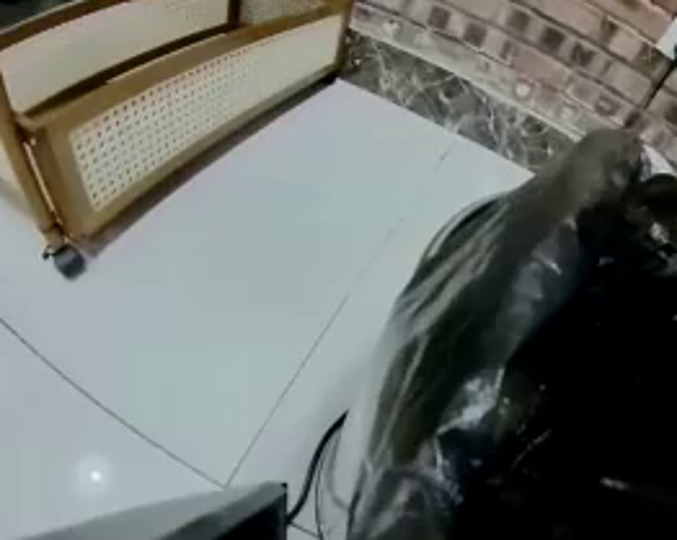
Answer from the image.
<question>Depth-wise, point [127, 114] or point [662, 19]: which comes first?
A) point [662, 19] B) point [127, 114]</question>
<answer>B</answer>
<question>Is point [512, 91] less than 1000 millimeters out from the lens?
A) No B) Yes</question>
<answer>B</answer>
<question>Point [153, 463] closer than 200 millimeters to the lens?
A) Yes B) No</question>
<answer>B</answer>
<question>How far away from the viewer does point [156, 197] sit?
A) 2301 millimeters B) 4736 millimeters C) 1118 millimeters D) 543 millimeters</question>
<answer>D</answer>
